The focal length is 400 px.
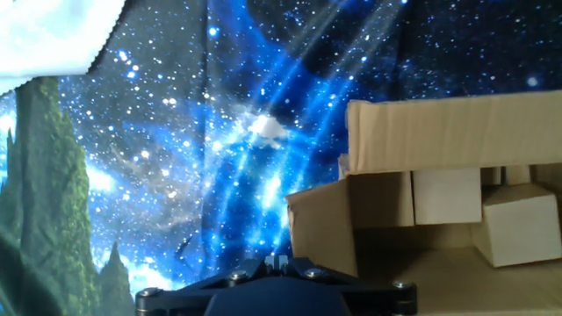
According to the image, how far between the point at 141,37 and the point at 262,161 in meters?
0.192

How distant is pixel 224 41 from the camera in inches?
17.02

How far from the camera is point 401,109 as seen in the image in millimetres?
262

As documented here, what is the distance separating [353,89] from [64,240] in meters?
0.382

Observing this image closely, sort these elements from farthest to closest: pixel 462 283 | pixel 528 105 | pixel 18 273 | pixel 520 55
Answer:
pixel 18 273, pixel 520 55, pixel 462 283, pixel 528 105

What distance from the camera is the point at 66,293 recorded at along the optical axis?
1.593 feet

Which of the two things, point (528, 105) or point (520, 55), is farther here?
point (520, 55)

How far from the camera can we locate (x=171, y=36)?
1.438 feet

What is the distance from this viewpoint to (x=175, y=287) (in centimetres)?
46.9

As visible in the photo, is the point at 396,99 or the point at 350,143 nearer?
the point at 350,143

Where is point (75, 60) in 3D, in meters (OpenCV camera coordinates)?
(-0.234, -0.105, 0.446)

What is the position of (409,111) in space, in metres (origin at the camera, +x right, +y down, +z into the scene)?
(0.083, -0.028, 0.263)

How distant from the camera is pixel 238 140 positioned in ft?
1.444

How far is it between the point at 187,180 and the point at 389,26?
274 millimetres

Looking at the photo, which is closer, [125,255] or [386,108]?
[386,108]

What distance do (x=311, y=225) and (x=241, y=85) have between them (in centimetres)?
21.6

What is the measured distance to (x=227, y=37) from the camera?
432 mm

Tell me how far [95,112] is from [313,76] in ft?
0.830

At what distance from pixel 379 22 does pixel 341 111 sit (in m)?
0.097

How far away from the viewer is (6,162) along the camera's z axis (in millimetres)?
476

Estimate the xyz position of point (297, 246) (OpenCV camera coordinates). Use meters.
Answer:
(0.009, 0.061, 0.264)

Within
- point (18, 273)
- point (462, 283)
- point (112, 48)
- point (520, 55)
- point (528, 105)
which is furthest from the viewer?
point (18, 273)

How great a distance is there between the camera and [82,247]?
0.477 meters
